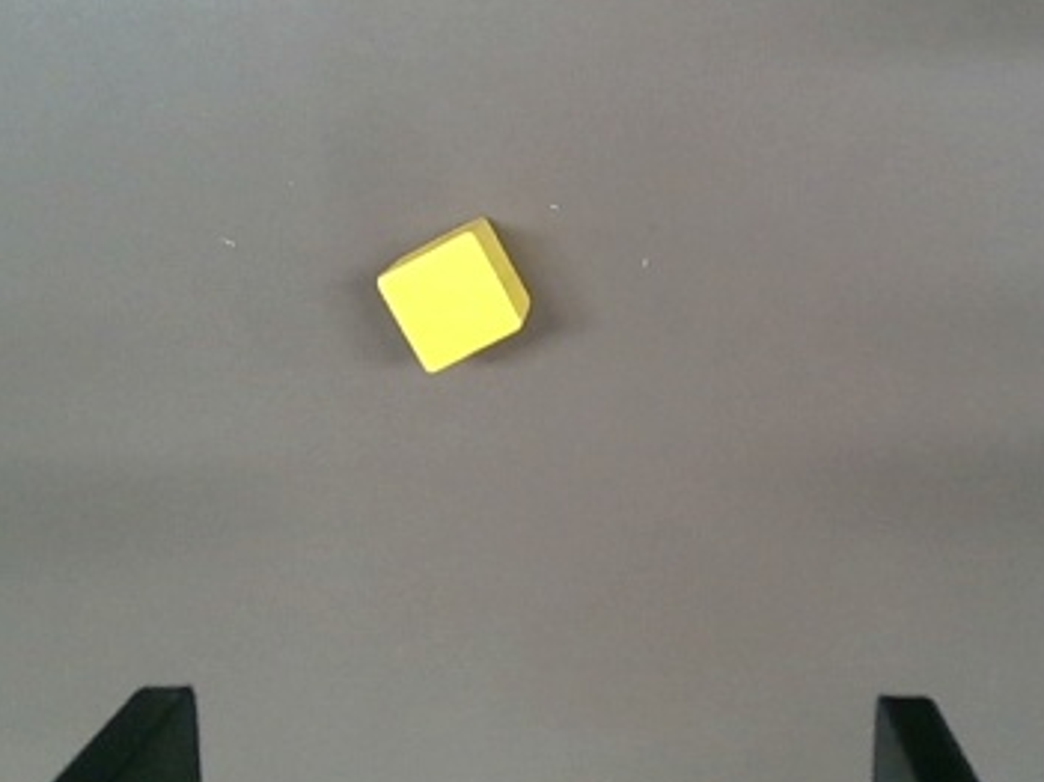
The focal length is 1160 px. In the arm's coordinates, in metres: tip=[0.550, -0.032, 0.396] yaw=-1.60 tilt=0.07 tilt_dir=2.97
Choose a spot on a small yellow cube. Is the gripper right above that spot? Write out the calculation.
Small yellow cube: pixel (453, 292)
Going straight down, the gripper lands at: (600, 277)
Error right in the picture: about -0.063 m
Error up in the picture: about 0.002 m
Picture right, in the arm's axes = (cos(yaw), sin(yaw)) = (cos(-1.60), sin(-1.60)) = (-0.029, -1.000)
Picture up, in the arm's axes = (-sin(yaw), cos(yaw)) = (1.000, -0.029)
Move = error right * picture right + error up * picture up = -0.063 * (-0.029, -1.000) + 0.002 * (1.000, -0.029) = (0.004, 0.063) m
Goal = tip + move = (0.550, -0.032) + (0.004, 0.063) = (0.554, 0.031) m
Distance to move = sqrt(0.004^2 + 0.063^2) = 0.063 m
Lined up (within 0.02 m)? 0.063 >= 0.02, so no
